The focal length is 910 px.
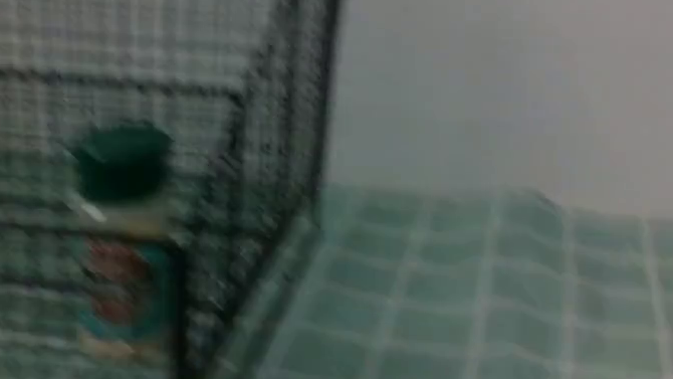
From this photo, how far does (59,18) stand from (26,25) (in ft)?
0.08

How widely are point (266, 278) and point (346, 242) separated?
6.2 cm

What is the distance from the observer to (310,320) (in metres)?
0.48

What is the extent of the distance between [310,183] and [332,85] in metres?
0.07

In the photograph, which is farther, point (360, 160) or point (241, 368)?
point (360, 160)

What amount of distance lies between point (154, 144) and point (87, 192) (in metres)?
0.03

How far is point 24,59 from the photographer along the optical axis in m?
0.59

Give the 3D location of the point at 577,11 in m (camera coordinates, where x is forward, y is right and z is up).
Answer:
(0.535, 0.137, 0.101)

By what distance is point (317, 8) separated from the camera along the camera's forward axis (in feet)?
1.66

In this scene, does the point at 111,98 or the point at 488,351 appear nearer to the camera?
the point at 488,351

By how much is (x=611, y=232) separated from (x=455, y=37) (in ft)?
0.51

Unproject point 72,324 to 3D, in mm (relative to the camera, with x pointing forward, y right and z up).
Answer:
(468, -138, -70)

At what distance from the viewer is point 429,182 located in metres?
0.60

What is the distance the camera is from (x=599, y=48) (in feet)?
1.78

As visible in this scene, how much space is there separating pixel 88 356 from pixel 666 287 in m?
0.32

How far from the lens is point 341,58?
0.57m

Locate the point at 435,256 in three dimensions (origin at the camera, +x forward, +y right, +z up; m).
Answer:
(0.539, 0.058, -0.040)

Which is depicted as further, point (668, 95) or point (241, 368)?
point (668, 95)

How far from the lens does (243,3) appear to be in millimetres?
555

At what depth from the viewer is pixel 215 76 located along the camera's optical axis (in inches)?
22.74

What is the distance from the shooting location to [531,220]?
0.58 metres
